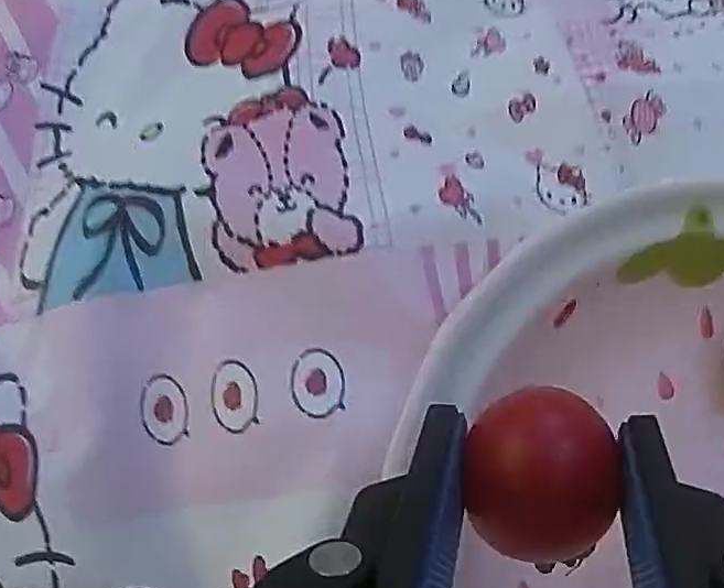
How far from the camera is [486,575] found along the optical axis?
165 mm

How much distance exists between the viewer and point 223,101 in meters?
0.211

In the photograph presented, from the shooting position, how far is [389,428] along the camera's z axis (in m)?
0.174

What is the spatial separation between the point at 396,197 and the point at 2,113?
0.476ft

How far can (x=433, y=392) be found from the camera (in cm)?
16.7

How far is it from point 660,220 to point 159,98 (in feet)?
0.549

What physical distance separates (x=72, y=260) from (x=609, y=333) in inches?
6.27

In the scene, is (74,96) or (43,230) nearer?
(43,230)

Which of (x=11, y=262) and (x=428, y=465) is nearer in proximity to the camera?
(x=428, y=465)

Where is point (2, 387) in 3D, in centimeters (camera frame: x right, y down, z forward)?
(-10.6, 2.7, 17.6)

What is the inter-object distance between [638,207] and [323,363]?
98 mm

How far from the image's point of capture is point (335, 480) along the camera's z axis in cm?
17.3

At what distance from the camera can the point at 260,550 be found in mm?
173

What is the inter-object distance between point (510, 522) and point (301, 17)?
187mm

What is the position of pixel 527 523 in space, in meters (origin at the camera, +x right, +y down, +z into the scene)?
(0.026, 0.039, 0.107)

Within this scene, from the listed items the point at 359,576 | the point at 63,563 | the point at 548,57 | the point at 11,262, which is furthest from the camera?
the point at 548,57

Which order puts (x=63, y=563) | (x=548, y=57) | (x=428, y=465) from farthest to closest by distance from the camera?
(x=548, y=57) > (x=63, y=563) > (x=428, y=465)

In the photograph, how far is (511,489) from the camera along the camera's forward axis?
10.7cm

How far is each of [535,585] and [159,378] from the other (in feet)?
0.379

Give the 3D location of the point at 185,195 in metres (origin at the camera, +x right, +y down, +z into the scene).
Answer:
(-0.052, -0.027, 0.192)

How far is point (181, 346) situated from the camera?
0.184 m

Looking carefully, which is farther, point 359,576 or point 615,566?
point 615,566

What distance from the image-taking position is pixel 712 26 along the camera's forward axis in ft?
0.701
